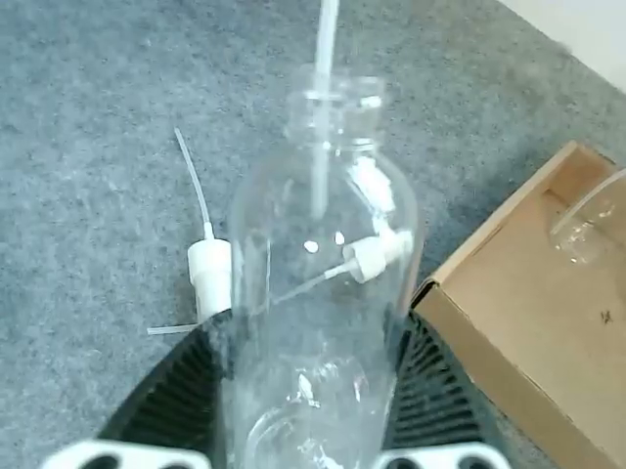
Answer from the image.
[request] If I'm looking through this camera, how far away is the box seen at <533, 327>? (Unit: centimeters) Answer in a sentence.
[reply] The distance from the camera to the box seen at <533, 327> is 24.4 centimetres.
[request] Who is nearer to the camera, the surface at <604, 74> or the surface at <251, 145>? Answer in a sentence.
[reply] Checking the surface at <604, 74> against the surface at <251, 145>, the one with less depth is the surface at <251, 145>.
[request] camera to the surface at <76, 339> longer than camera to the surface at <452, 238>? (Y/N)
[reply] N
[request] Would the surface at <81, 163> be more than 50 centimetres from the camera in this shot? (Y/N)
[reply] N
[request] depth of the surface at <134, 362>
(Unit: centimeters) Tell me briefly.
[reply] The camera depth at the surface at <134, 362> is 20.3 centimetres.
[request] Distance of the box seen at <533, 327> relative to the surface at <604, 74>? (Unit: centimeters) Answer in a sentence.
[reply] Taking depth into account, the surface at <604, 74> and the box seen at <533, 327> are 27.2 centimetres apart.
